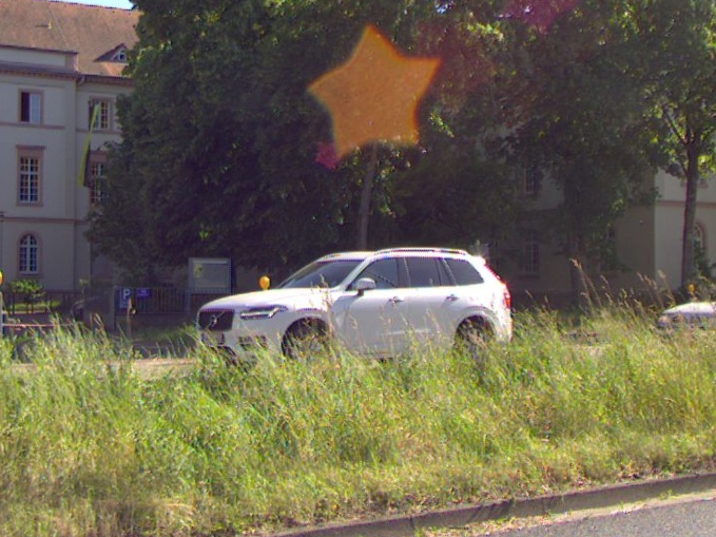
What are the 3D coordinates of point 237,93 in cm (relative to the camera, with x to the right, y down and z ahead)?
(-348, -481, 2945)

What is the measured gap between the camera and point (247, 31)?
103ft

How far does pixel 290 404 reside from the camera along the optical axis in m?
6.94

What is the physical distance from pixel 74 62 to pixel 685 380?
53.6 meters

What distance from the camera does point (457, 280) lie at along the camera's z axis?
15496mm

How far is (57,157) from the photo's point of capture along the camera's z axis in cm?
5610

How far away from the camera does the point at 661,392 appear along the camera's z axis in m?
8.23

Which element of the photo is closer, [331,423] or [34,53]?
[331,423]

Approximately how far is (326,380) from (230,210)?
2628cm

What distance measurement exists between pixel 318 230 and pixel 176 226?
5.61 m

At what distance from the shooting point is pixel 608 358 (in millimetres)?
8947

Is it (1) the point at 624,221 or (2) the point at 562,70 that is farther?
(1) the point at 624,221

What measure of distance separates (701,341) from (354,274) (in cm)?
541

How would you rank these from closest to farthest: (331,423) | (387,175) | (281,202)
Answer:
(331,423)
(281,202)
(387,175)

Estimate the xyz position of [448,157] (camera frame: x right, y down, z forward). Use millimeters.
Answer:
(3425, -4236, 42131)

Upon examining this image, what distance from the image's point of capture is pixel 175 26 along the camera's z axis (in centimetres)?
3357

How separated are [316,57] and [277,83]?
1.37m

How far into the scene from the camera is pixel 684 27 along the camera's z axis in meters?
30.6

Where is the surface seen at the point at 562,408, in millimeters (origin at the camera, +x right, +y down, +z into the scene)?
(1423, 961, 7786)

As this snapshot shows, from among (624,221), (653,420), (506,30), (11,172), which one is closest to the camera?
(653,420)

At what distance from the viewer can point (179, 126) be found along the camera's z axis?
33.6 m

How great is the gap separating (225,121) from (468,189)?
12.0m

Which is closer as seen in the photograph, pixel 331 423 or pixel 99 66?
pixel 331 423
